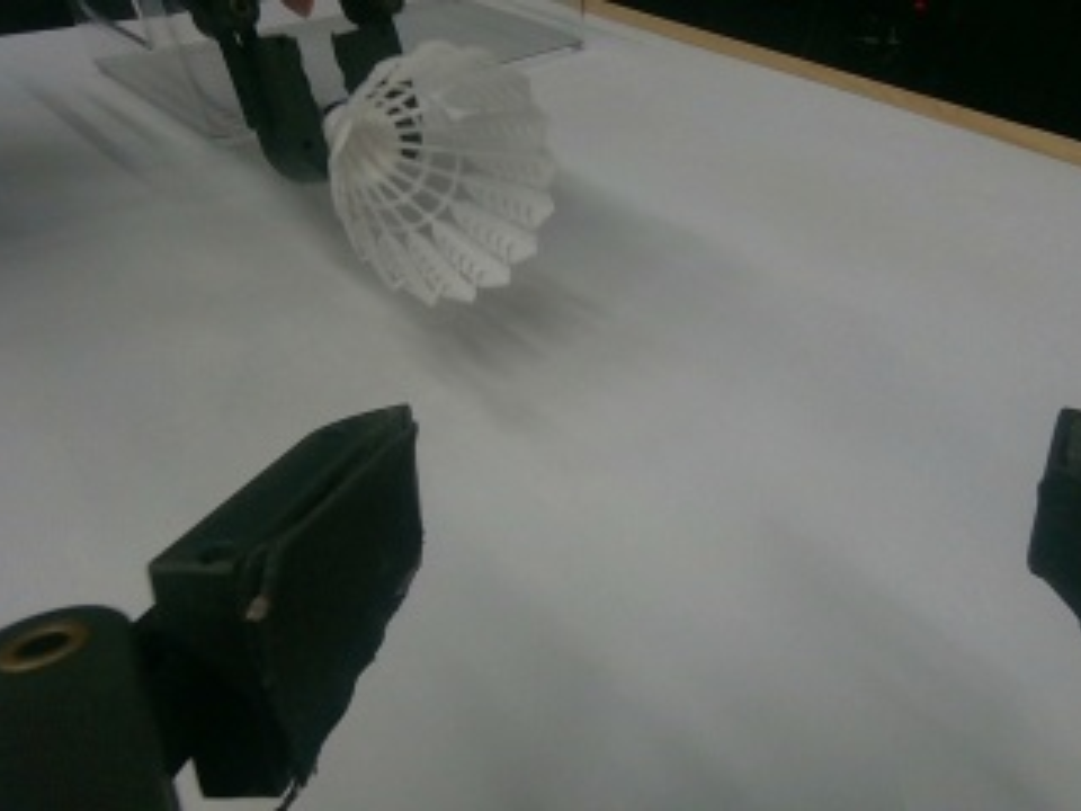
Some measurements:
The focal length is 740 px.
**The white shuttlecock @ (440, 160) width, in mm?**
62 mm

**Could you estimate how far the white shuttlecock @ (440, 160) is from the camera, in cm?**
19.7 cm

